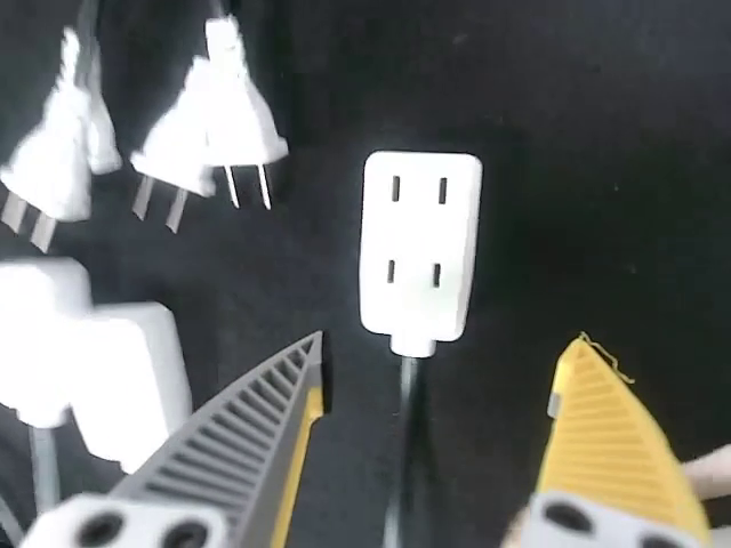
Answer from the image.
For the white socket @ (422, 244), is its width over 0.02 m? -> yes
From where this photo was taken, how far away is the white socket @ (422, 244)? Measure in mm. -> about 136 mm
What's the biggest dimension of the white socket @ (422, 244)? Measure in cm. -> about 5.7 cm
